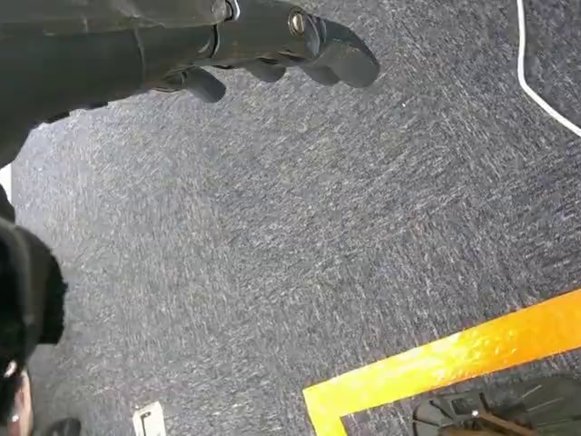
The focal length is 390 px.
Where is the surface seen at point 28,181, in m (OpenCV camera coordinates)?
(-1.133, -0.159, 1.665)

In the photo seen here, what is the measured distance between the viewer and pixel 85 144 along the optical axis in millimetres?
1352

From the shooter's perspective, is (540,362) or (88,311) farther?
(88,311)

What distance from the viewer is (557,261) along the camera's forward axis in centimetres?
47.8

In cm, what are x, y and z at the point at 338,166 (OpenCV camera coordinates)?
(8.5, -9.1, 69.6)

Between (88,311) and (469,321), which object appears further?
(88,311)

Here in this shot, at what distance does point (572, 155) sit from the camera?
19.05 inches

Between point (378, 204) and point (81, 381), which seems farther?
point (81, 381)

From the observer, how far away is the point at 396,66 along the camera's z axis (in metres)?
0.647

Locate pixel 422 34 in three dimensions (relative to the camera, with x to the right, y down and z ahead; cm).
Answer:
(21.4, -29.6, 62.6)

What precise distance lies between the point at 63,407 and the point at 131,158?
0.904 meters

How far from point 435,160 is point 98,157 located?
111.6 centimetres

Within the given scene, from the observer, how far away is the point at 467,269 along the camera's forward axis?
54.3 centimetres

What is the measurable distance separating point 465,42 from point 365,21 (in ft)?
0.630

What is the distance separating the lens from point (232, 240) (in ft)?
2.809

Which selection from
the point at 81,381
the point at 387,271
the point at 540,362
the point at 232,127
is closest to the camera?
the point at 540,362

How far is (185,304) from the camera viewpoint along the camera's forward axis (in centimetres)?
95.3

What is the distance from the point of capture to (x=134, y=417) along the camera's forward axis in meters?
1.064

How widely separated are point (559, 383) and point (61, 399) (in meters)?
1.499

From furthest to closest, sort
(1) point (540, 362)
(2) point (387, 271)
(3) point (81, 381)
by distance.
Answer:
(3) point (81, 381), (2) point (387, 271), (1) point (540, 362)

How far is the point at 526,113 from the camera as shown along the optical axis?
20.51 inches

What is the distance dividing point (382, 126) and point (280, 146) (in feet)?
0.733

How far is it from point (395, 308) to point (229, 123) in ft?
1.800
